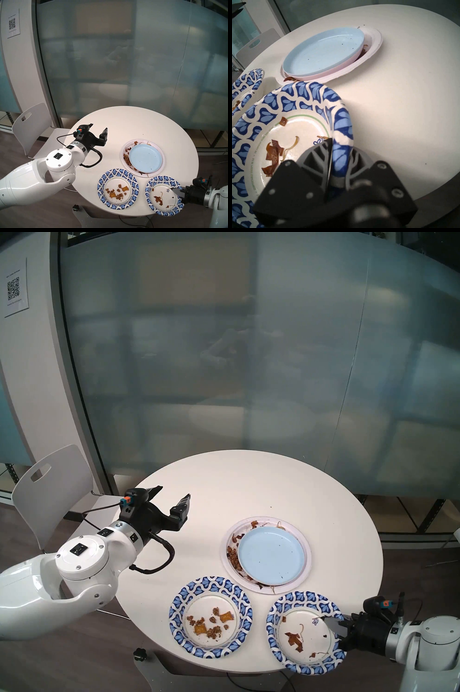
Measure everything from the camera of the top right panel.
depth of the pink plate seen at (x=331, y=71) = 177 mm
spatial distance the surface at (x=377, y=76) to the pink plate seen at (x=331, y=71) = 74 mm
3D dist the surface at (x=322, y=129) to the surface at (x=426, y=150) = 117 mm
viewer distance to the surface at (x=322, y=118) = 146 mm
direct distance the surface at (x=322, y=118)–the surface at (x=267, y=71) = 314 mm
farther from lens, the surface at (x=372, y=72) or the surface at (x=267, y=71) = The surface at (x=267, y=71)
